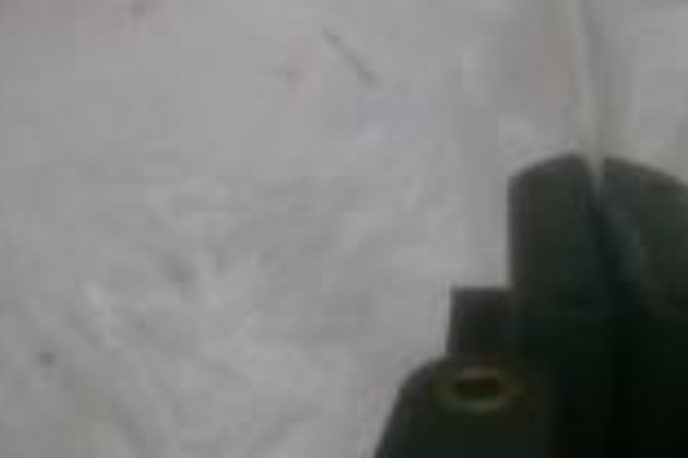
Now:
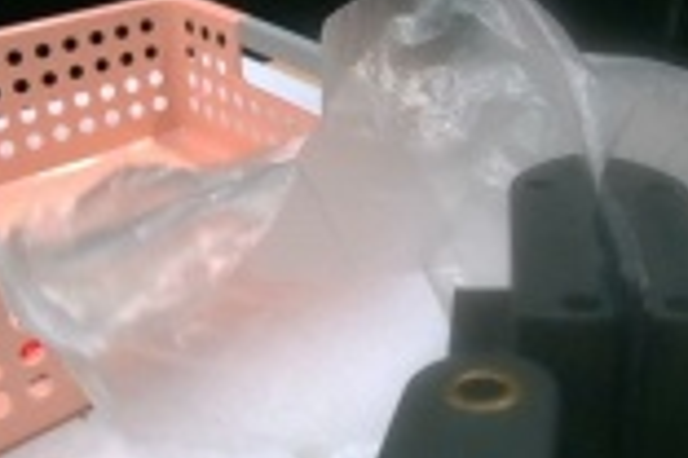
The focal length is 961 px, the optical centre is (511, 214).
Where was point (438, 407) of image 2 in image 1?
on the gripper
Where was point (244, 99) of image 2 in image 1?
out of view
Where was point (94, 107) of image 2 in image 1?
out of view
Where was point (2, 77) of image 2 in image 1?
out of view
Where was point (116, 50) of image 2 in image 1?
out of view
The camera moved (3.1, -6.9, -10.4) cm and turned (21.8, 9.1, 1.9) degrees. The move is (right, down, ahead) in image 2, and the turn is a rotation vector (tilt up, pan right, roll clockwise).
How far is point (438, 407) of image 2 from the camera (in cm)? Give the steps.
Match in image 1: it moves with the camera, so can't triangulate
Depth by eye ≈ 7.1 cm
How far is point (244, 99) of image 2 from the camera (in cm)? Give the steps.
Match in image 1: out of view, so can't triangulate
Depth by eye ≈ 52.6 cm
